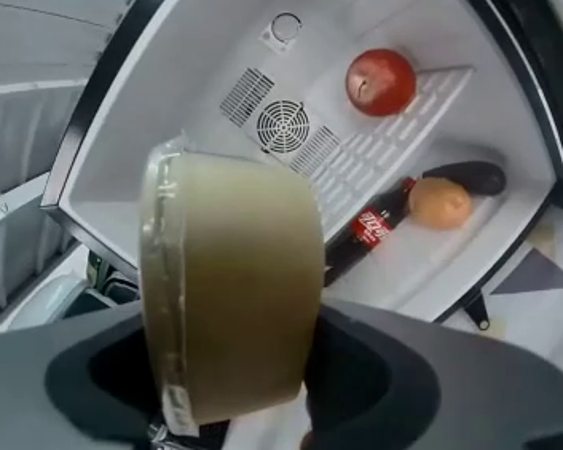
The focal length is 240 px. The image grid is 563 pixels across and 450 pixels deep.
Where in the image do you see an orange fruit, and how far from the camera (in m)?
(440, 201), 0.295 m

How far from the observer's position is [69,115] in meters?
0.806

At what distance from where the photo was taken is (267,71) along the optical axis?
31.5 cm

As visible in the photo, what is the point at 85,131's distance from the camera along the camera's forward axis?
149 millimetres

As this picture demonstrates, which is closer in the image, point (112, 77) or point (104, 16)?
point (112, 77)

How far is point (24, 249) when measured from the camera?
1.659 ft

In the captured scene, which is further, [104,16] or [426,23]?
[104,16]

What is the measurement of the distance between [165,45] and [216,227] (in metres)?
0.179

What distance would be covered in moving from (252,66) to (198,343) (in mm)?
363

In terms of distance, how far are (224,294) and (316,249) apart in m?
0.039

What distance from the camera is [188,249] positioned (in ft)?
0.234

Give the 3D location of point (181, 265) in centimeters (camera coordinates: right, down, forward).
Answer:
(-3.1, 1.3, 7.1)

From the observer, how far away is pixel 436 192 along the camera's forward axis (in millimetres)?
304

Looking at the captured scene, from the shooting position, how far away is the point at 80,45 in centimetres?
137.9

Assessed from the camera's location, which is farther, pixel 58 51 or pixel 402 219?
pixel 58 51

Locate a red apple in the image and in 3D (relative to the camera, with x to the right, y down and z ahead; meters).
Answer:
(378, 80), at (0.112, -0.152, 0.231)

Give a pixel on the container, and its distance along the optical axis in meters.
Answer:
[232,288], 0.079 meters

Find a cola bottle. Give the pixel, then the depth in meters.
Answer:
(369,228), 0.393 meters

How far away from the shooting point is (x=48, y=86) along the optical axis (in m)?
0.557

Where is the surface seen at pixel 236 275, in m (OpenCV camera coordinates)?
(-0.014, 0.017, 0.079)

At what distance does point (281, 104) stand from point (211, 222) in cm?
32.0
